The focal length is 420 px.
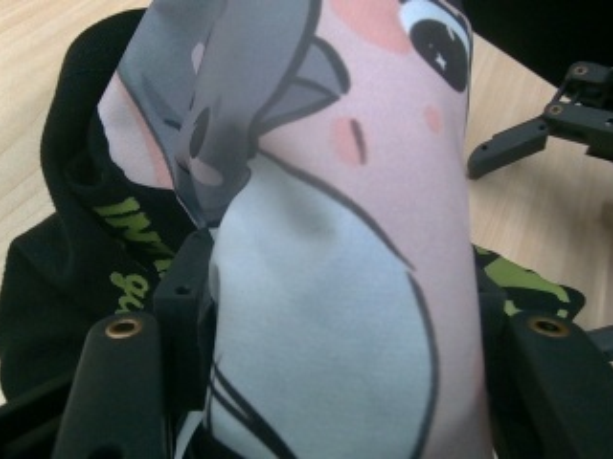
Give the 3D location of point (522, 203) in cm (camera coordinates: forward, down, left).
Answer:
(25.0, -1.5, -12.4)

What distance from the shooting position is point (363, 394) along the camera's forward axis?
0.184ft

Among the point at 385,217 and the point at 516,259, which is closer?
the point at 385,217

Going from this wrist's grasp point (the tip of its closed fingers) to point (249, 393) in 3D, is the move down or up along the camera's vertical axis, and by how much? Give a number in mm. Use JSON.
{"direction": "down", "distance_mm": 16}

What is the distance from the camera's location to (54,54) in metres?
0.183

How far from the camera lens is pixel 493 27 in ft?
1.186

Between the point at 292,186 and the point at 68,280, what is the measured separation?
4.19 inches

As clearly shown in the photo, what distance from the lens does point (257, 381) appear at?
0.060m

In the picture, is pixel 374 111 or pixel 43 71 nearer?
pixel 374 111

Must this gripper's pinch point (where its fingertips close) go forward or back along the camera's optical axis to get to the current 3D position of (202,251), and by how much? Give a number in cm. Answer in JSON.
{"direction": "back", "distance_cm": 2.4}

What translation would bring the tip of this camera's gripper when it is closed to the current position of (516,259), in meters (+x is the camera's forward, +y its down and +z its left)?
(0.115, 0.008, -0.110)

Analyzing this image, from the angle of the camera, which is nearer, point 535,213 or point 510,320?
point 510,320

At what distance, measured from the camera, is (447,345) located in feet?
0.192

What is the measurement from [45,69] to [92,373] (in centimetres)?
17.6

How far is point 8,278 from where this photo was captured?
0.427ft

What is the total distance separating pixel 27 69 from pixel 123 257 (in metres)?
0.109

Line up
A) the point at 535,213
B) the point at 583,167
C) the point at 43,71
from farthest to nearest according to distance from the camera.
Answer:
1. the point at 583,167
2. the point at 535,213
3. the point at 43,71

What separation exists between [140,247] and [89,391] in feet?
0.293

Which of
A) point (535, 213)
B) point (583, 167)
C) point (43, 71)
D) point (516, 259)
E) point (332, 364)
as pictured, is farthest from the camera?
point (583, 167)

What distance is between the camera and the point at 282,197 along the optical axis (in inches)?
2.48

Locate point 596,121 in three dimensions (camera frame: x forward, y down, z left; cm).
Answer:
(20.8, -5.1, -13.7)

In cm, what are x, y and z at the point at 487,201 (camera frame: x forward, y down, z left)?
(24.1, -1.6, -10.1)

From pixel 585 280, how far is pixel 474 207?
2.87 inches

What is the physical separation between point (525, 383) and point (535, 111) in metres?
0.282

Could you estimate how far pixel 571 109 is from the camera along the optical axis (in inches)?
8.39

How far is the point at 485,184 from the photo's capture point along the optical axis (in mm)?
247

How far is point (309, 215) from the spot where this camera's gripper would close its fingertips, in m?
0.055
